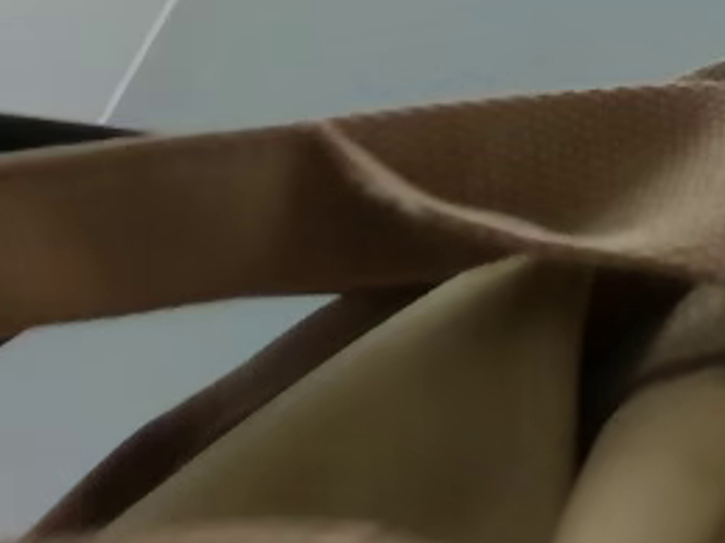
Please verify whether the lens is less than 41 cm from the surface at <356, 54>. Write 1 for yes and 0 for no. 0
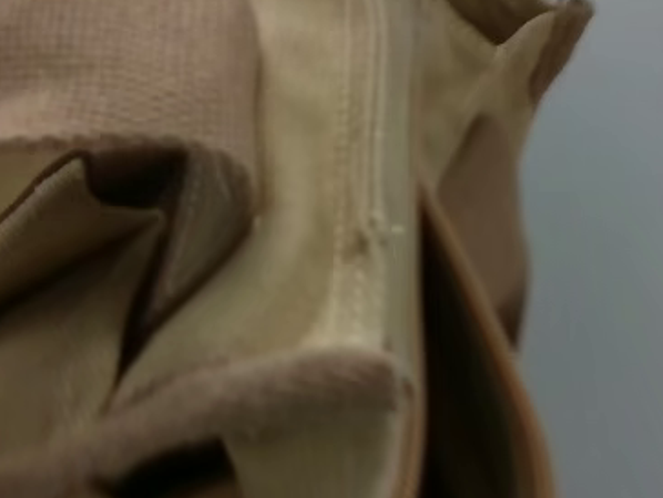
Please verify whether the lens is less than 120 cm from the surface at <589, 343>. Write 1 for yes and 0 for no. 1
